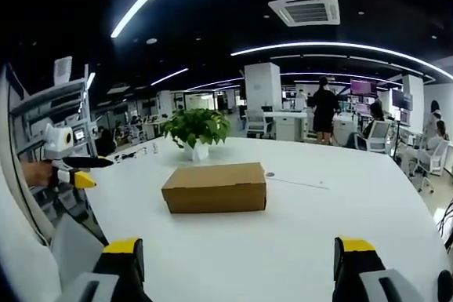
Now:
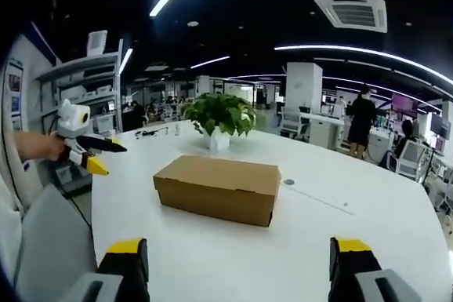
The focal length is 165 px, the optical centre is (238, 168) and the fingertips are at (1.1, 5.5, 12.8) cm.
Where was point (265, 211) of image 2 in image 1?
[259, 198]
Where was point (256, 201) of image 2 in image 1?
[251, 191]
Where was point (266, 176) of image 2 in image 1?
[253, 171]
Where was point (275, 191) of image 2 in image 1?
[265, 180]
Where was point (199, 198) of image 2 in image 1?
[205, 198]
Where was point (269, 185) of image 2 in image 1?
[259, 177]
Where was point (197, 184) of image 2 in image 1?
[202, 187]
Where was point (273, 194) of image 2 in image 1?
[265, 182]
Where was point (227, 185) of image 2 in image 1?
[227, 183]
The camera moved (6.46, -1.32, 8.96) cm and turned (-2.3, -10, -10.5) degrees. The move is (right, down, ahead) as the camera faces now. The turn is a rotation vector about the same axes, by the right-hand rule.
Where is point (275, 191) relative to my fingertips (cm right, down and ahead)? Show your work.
Same point in image 1: (265, 180)
Lens distortion: small
Without the rotation = (265, 180) rotated by (2.3, 10, 10.5) degrees = (293, 181)
Parallax in x = 293 − 275 = 18 px
Pixels from centre = 293 − 238 = 55 px
Depth = (focal length × move right − pixels from centre × move ahead) / parallax = (165 × 6.46 − 55 × 8.96) / 18 = (1065.9 − 492.8) / 18 = 573.1 / 18 = 31.8 cm
Right of the camera ≈ 7.4 cm
Down from the camera ≈ 4.7 cm
Offset = (right, down, depth) − fingertips = (7.4, 4.7, 31.8) − (1.1, 5.5, 12.8) = (6.3, -0.8, 19.0) cm
Is that point where the fingertips would close? no
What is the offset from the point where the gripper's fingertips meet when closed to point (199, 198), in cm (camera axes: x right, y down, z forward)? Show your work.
Same point in image 1: (205, 198)
Lens distortion: small
Without the rotation = (205, 198) rotated by (2.3, 10, 10.5) degrees = (230, 187)
Parallax in x = 230 − 199 = 31 px
Pixels from centre = 230 − 238 = -8 px
Depth = (focal length × move right − pixels from centre × move ahead) / parallax = (165 × 6.46 − (-8) × 8.96) / 31 = (1065.9 − (-71.68)) / 31 = 1137.58 / 31 = 36.7 cm
Right of the camera ≈ -8.9 cm
Down from the camera ≈ 6.8 cm
Offset = (right, down, depth) − fingertips = (-8.9, 6.8, 36.7) − (1.1, 5.5, 12.8) = (-10.0, 1.3, 23.9) cm
Is that point where the fingertips would close? no
